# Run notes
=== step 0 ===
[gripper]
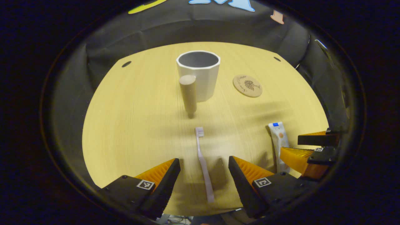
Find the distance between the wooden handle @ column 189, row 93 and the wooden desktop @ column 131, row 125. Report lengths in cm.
They're about 16.9 cm apart.
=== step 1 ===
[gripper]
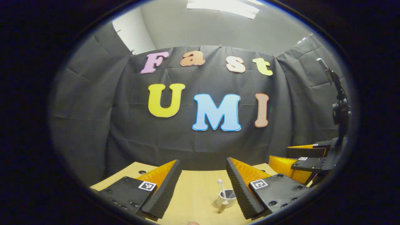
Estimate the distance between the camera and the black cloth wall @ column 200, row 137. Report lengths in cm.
Roughly 64.7 cm from the viewpoint.
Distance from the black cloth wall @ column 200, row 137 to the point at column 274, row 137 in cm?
Around 59.8 cm, point to point.
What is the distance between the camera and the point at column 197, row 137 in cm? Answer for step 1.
It's 64.7 cm away.
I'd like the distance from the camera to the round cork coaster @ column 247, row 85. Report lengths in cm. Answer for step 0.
26.1 cm or so.
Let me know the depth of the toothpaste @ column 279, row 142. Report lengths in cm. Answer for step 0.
Close to 16.8 cm.
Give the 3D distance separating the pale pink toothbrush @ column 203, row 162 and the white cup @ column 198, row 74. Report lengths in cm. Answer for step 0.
It's about 17.9 cm.
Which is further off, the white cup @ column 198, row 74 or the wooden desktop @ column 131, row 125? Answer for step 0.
Probably the wooden desktop.
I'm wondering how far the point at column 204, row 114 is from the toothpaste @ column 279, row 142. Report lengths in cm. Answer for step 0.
Close to 19.3 cm.
